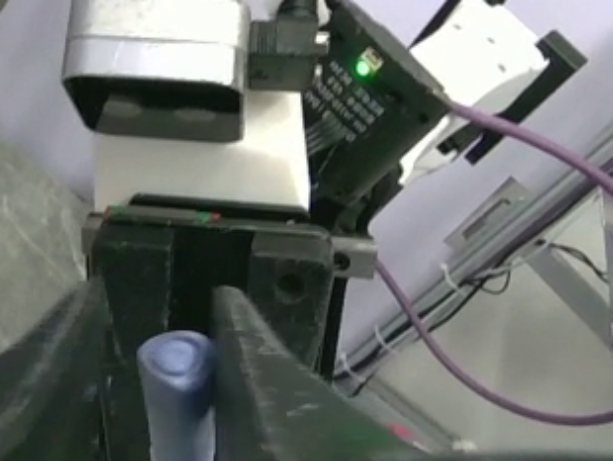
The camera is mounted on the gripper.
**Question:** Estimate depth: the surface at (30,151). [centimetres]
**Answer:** I'd estimate 84.2 centimetres.

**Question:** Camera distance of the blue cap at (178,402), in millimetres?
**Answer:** The depth is 130 millimetres.

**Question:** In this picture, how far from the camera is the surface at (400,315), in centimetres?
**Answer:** The surface at (400,315) sits about 91.6 centimetres away.

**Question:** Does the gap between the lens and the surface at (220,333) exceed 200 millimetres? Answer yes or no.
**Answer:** no

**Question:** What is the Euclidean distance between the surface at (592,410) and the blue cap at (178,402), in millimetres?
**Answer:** Around 1027 millimetres.

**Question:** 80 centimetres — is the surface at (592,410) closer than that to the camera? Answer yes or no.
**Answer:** no

